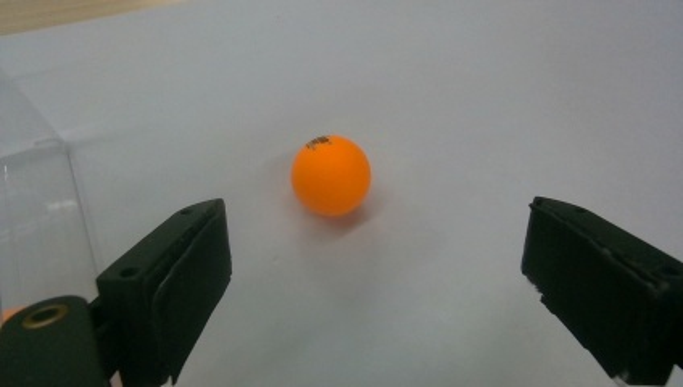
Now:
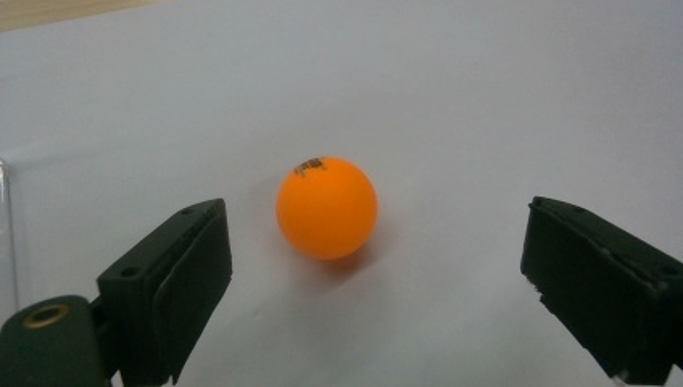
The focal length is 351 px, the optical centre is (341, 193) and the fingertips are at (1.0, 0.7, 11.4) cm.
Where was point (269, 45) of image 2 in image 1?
[276, 42]
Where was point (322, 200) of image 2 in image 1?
[328, 167]
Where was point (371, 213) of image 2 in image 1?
[366, 182]
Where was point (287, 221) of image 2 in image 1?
[299, 186]
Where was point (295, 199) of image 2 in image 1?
[306, 168]
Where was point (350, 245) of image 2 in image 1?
[348, 206]
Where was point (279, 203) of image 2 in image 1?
[293, 171]
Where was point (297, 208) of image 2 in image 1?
[307, 176]
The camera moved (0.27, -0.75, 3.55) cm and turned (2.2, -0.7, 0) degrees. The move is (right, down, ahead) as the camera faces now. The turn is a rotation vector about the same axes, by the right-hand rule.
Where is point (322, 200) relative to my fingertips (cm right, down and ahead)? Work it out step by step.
Same point in image 1: (328, 167)
Lens distortion: small
Without the rotation = (328, 167) rotated by (-2.2, 0.7, 0) degrees = (332, 181)
Shift in y = 181 − 200 = -19 px
Pixels from centre = 181 − 193 = -12 px
Depth = (focal length × move down − pixels from centre × move ahead) ÷ shift = (351 × (-0.75) − (-12) × 3.55) ÷ (-19) = (-263.25 − (-42.6)) ÷ (-19) = -220.65 ÷ (-19) = 11.6 cm
Right of the camera = (x − centre x) × depth ÷ focal length = (322 − 341) × 11.6 ÷ 351 = -0.6 cm
Down from the camera = (y − centre y) × depth ÷ focal length = (200 − 193) × 11.6 ÷ 351 = 0.2 cm
From the fingertips = (right, down, depth) − fingertips = (-0.6, 0.2, 11.6) − (1.0, 0.7, 11.4) = (-1.6, -0.5, 0.2) cm
Between the fingers? yes
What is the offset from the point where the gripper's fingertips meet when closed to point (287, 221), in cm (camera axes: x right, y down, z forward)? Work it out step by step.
Same point in image 1: (299, 186)
Lens distortion: small
Without the rotation = (299, 186) rotated by (-2.2, 0.7, 0) degrees = (303, 199)
Shift in y = 199 − 221 = -22 px
Pixels from centre = 199 − 193 = 6 px
Depth = (focal length × move down − pixels from centre × move ahead) ÷ shift = (351 × (-0.75) − 6 × 3.55) ÷ (-22) = (-263.25 − 21.3) ÷ (-22) = -284.55 ÷ (-22) = 12.9 cm
Right of the camera = (x − centre x) × depth ÷ focal length = (287 − 341) × 12.9 ÷ 351 = -2.0 cm
Down from the camera = (y − centre y) × depth ÷ focal length = (221 − 193) × 12.9 ÷ 351 = 1.0 cm
From the fingertips = (right, down, depth) − fingertips = (-2.0, 1.0, 12.9) − (1.0, 0.7, 11.4) = (-3.0, 0.3, 1.5) cm
Between the fingers? maybe
